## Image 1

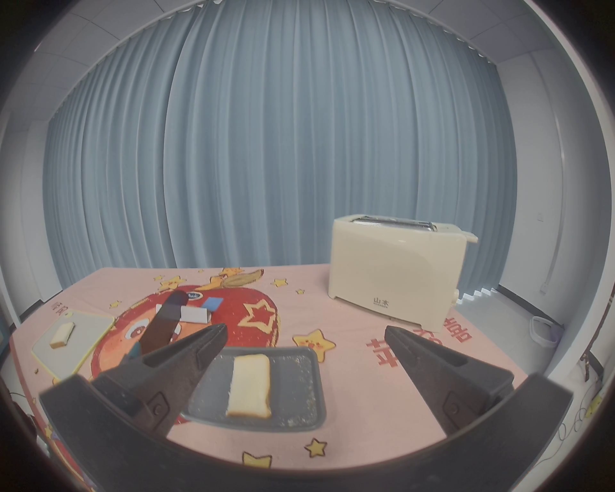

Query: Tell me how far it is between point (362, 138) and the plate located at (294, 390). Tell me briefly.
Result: Somewhere around 109.7 cm.
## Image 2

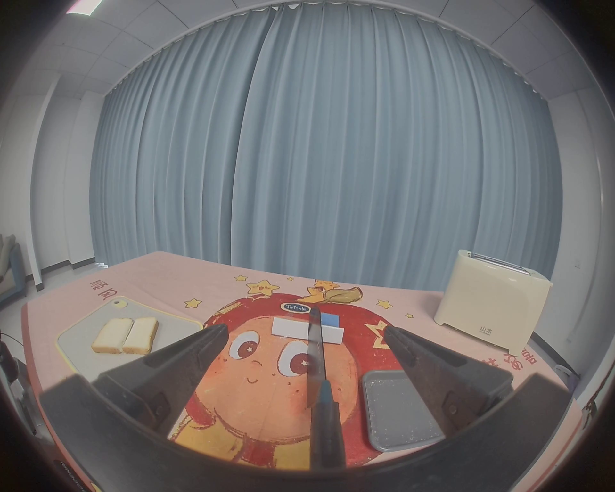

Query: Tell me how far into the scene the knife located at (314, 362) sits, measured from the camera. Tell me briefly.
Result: Close to 16.8 cm.
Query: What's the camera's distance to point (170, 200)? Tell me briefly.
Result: Roughly 106.2 cm from the viewpoint.
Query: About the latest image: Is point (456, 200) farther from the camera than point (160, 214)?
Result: Nope
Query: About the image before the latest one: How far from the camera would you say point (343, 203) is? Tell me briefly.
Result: 94.5 cm or so.
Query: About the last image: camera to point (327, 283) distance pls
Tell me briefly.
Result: It's about 47.3 cm away.
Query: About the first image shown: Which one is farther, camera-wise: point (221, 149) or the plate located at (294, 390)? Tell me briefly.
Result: I'd go with point (221, 149).
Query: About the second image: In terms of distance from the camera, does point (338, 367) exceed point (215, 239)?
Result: Nope
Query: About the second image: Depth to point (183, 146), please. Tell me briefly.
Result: The depth is 93.8 cm.
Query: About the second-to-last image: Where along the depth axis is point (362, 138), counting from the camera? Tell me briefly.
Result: That's 83.5 cm.
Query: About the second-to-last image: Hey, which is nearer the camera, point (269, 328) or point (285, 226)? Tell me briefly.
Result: Point (269, 328) sits closer.
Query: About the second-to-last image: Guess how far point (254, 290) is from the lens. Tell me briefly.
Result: Point (254, 290) sits about 36.1 cm away.
